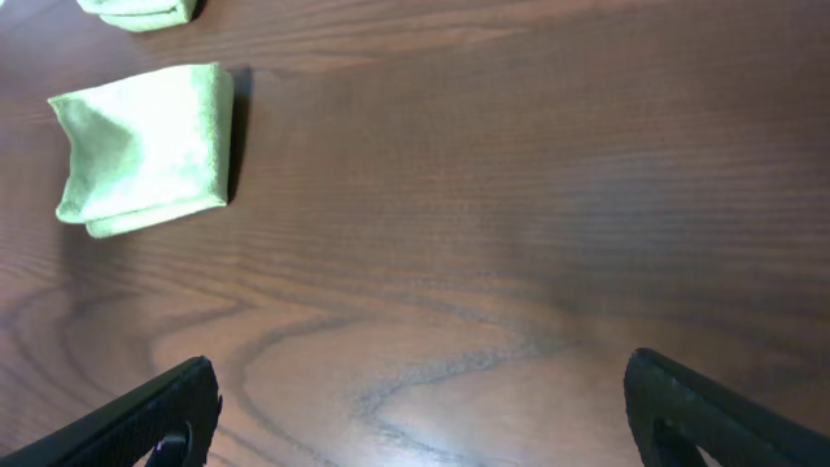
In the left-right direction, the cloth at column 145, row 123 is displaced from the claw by 21 centimetres left.
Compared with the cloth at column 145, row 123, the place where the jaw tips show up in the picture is lower.
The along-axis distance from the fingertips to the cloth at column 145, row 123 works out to 25 centimetres.
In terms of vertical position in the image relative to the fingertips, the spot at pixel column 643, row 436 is further down.
